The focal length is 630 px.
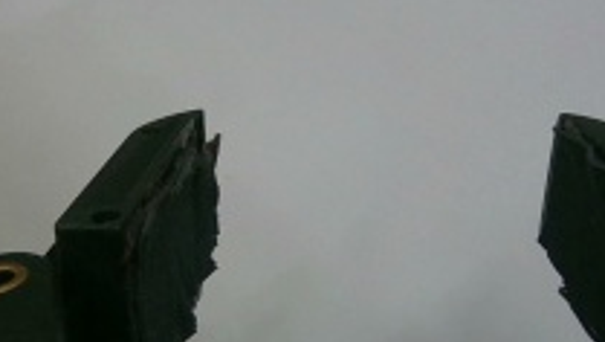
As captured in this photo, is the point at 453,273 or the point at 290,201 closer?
the point at 453,273

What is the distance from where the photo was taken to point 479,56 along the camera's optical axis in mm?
286

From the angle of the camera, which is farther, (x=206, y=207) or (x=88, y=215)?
(x=206, y=207)

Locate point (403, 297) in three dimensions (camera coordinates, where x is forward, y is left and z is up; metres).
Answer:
(0.201, -0.032, -0.040)

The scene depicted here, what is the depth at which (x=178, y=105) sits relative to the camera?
0.921 feet

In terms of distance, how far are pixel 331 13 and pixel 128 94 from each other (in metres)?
0.111

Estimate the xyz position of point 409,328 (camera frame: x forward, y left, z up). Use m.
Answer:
(0.194, -0.033, -0.048)

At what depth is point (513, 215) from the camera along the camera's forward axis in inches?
8.66

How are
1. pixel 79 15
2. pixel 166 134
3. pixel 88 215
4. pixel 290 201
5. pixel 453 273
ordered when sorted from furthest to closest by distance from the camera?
pixel 79 15
pixel 290 201
pixel 453 273
pixel 166 134
pixel 88 215

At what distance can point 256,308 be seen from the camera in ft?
0.669

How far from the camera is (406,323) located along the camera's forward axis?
0.195 m

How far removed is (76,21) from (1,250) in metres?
0.155

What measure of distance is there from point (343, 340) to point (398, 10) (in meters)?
0.189

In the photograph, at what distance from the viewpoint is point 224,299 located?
0.207m

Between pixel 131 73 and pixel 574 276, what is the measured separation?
0.248 metres

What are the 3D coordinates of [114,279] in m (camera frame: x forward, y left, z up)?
(0.072, 0.021, -0.012)

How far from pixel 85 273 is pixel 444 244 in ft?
0.525

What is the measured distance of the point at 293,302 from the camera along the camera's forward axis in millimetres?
204

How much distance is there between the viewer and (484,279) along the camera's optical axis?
0.203m

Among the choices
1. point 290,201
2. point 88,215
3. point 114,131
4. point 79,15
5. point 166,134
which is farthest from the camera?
point 79,15

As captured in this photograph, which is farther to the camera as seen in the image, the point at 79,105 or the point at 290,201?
the point at 79,105

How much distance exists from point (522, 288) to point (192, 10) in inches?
8.91

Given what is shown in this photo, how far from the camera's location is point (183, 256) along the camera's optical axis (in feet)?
0.294
